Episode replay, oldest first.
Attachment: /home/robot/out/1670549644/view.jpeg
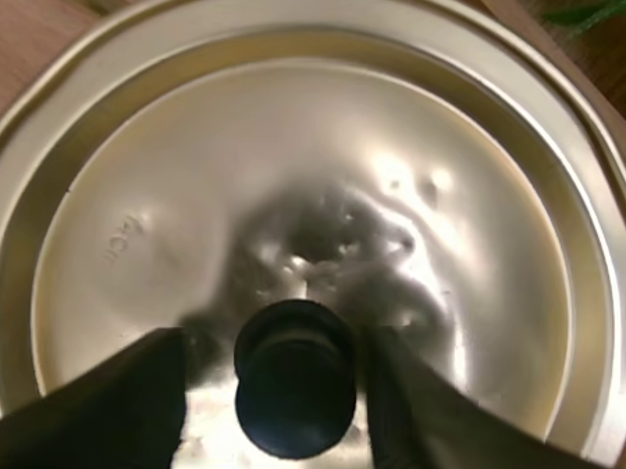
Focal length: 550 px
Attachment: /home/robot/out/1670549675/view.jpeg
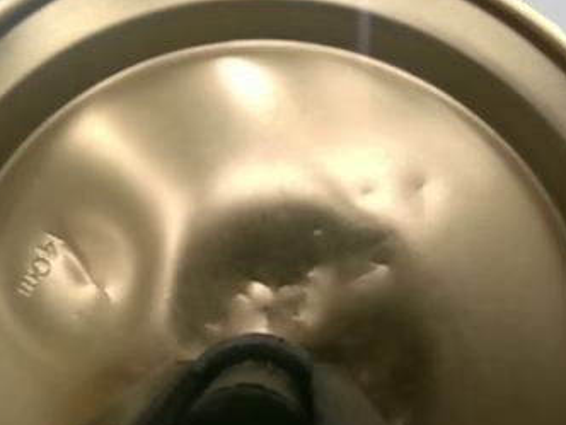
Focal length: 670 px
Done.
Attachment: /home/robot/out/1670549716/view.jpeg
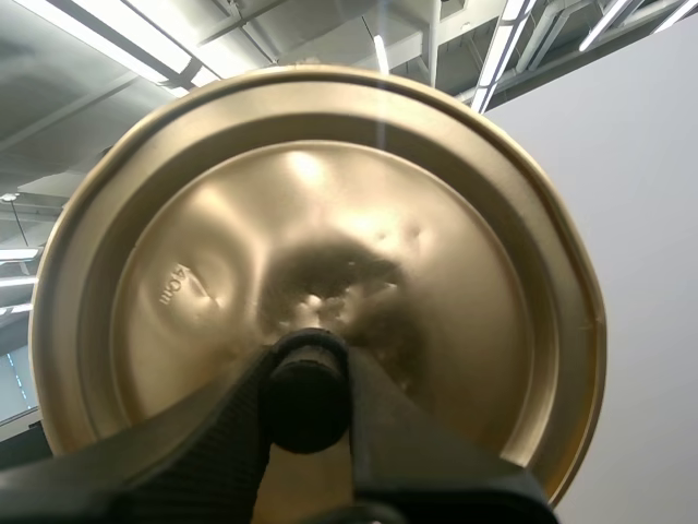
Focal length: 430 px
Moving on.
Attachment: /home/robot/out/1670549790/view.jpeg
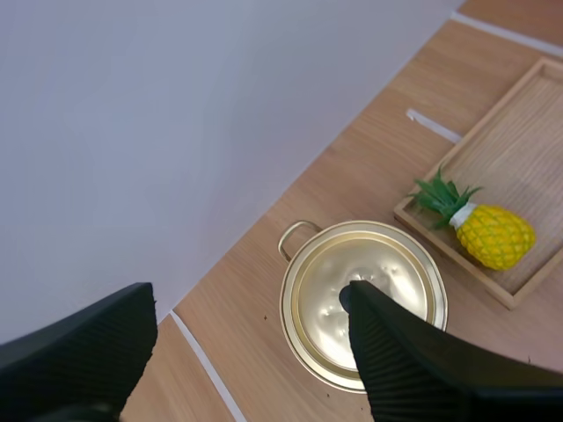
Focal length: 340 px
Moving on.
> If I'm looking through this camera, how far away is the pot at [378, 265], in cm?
30.9
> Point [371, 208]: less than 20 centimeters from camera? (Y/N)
N
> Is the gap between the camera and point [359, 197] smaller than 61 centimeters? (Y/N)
Y
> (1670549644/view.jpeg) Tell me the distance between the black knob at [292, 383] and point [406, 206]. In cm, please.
4.9
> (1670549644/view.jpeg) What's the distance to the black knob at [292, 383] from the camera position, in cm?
9.8
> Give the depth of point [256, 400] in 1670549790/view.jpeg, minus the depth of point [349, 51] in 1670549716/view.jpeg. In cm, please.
-313.7
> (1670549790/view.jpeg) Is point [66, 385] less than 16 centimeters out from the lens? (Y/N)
Y
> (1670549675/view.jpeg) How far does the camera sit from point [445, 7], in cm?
14.9
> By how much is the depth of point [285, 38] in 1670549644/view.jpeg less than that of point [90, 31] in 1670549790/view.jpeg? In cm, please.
10.3
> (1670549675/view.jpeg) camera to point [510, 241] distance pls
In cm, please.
15.3
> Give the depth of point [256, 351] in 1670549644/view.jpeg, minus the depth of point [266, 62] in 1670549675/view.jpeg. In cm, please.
-5.7
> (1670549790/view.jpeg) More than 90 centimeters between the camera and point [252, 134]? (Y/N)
N
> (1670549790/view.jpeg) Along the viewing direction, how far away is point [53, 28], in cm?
20.6
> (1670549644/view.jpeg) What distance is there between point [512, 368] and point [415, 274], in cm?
3.4
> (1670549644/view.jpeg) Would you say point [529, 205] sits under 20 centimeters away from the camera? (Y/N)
Y
